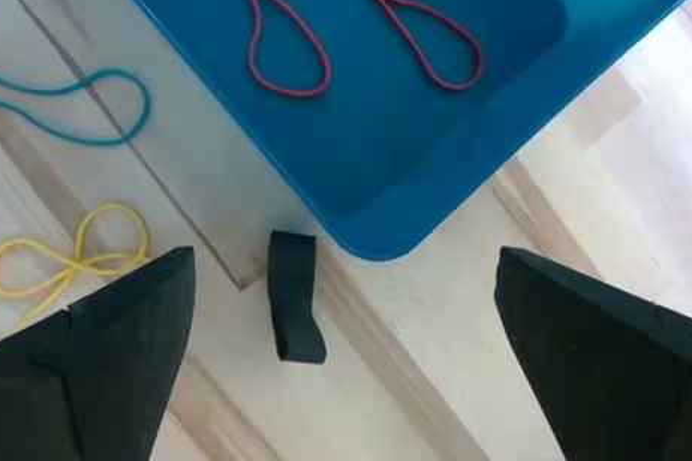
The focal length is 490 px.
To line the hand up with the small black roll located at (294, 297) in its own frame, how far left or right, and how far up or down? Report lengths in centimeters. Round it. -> left 2 cm, down 6 cm
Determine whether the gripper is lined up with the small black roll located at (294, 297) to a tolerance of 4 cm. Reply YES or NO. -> NO
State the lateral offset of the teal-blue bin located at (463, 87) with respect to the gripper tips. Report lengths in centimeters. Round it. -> right 6 cm
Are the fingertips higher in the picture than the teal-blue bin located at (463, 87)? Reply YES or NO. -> NO
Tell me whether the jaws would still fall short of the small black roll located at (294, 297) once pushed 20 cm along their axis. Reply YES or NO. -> NO
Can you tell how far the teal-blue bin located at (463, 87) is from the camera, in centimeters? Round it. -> 23 cm
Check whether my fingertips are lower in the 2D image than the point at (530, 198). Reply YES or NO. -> YES
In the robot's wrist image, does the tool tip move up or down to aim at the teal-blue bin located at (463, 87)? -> up
